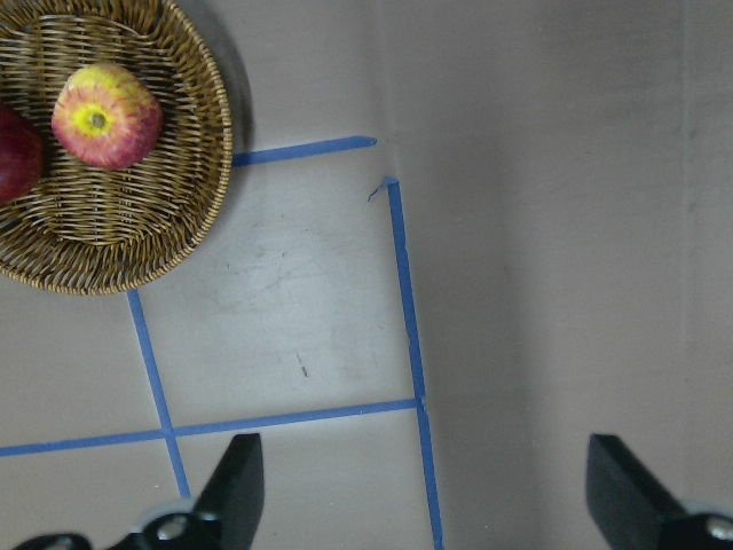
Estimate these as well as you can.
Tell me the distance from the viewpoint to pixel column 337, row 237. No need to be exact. The depth is 0.45 m.
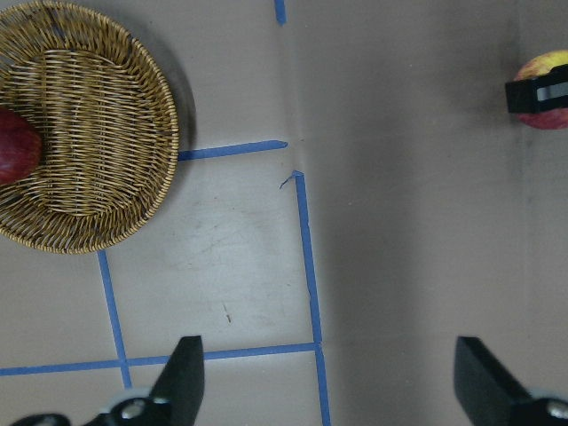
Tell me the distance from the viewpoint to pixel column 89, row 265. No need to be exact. The depth is 0.47 m.
